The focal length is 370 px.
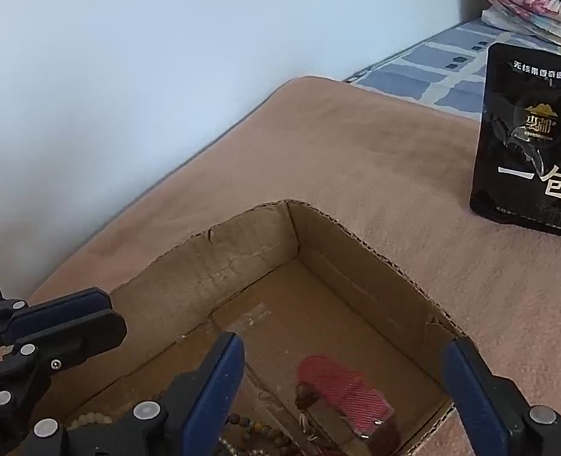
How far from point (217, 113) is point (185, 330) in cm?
29.1

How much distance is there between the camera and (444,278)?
0.253m

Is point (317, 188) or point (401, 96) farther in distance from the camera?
point (401, 96)

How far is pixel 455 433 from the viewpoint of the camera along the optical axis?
0.173 meters

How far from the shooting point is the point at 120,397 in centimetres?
22.8

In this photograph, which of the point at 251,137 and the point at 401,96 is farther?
the point at 401,96

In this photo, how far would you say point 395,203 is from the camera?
1.047 ft

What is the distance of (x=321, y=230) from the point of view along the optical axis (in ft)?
0.776

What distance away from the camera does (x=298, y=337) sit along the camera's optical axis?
236 millimetres

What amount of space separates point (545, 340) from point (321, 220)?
0.175 meters

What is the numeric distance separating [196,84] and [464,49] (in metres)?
0.572

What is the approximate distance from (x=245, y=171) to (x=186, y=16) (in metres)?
0.194

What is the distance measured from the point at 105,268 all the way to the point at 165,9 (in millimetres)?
274

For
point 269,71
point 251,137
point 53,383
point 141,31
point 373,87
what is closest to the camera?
point 53,383

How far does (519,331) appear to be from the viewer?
0.678 feet

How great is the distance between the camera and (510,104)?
0.732 ft

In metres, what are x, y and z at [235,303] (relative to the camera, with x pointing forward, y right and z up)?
(0.263, -0.033, -0.054)

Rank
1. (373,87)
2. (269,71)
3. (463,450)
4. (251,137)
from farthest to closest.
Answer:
(373,87)
(269,71)
(251,137)
(463,450)

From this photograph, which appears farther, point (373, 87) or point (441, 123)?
point (373, 87)

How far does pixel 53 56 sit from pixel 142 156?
15.8cm

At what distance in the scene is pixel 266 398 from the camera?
0.210 m

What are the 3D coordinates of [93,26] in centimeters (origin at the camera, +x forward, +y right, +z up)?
(29.3, -19.2, 19.5)

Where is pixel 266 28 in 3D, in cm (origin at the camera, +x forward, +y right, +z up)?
(44.2, -2.7, 26.3)
